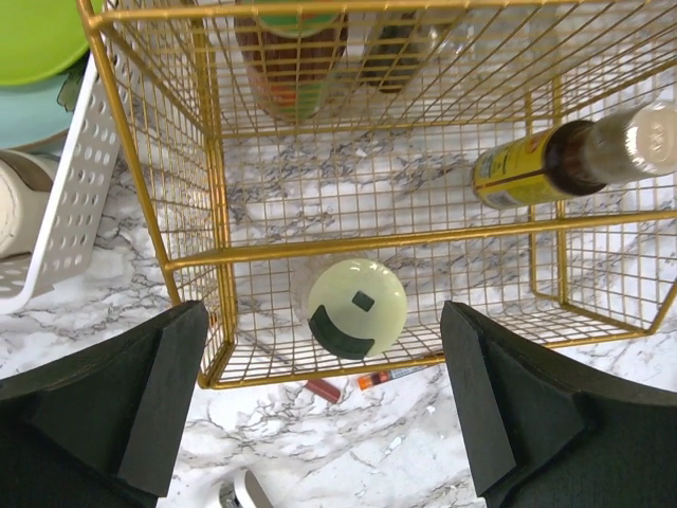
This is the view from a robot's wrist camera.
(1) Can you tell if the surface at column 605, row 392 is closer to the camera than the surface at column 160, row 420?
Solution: yes
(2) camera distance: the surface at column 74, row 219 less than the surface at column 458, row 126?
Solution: yes
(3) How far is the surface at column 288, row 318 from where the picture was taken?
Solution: The camera depth at the surface at column 288, row 318 is 335 mm.
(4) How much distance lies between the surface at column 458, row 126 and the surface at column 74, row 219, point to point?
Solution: The Euclidean distance from the surface at column 458, row 126 to the surface at column 74, row 219 measures 287 mm.
